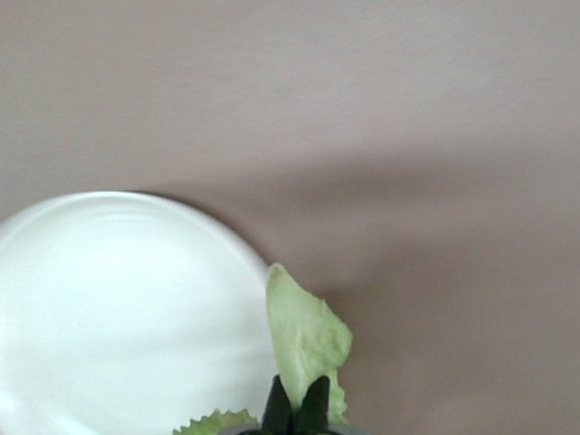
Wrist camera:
Is the spot at pixel x=491, y=123 nearer the camera than the leaf at x=307, y=341, or is it the reverse?
the leaf at x=307, y=341
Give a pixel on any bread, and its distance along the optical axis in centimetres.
can't see any bread
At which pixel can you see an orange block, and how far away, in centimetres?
can't see any orange block
